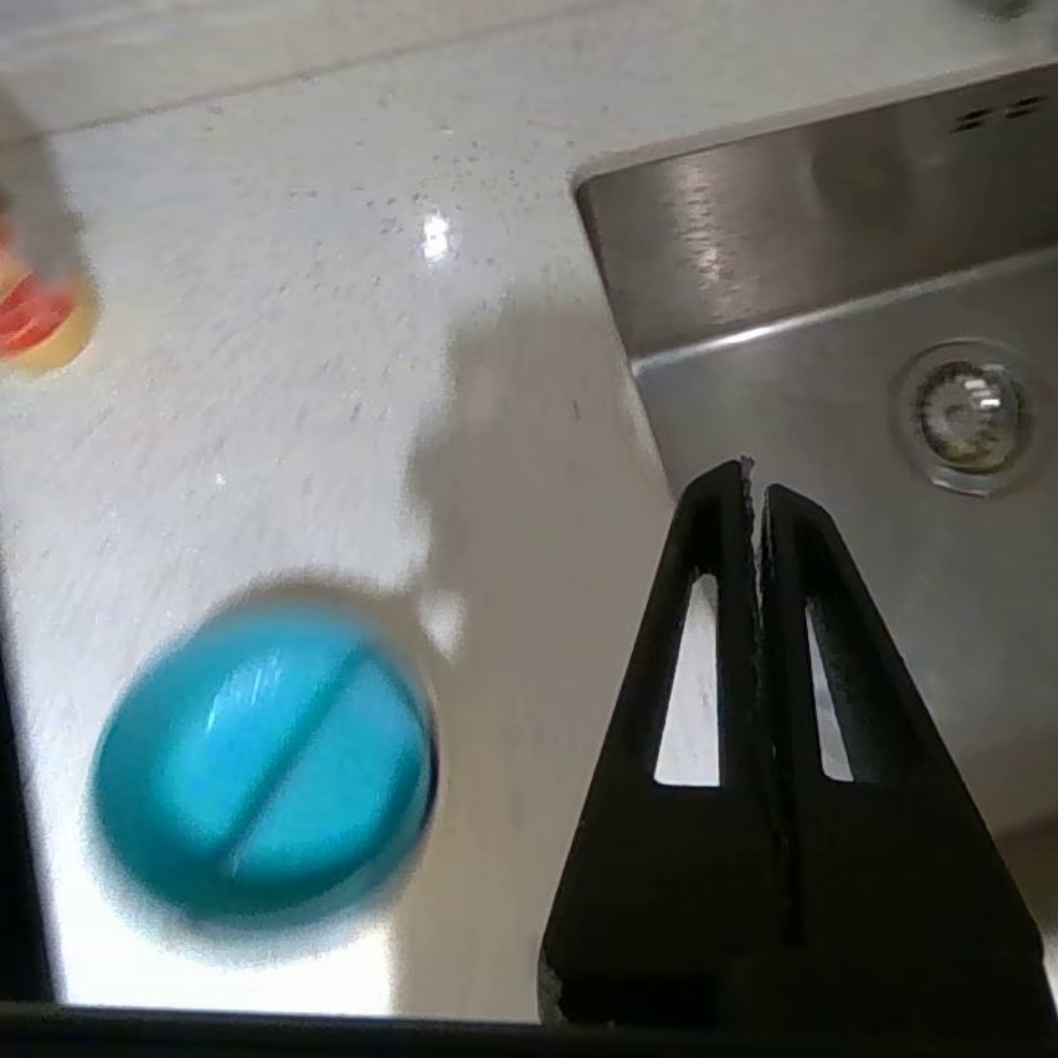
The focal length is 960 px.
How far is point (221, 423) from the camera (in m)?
0.442
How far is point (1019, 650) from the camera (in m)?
0.666
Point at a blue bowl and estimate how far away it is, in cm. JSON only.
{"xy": [268, 763], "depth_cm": 38.9}
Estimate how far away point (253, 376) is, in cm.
45.0
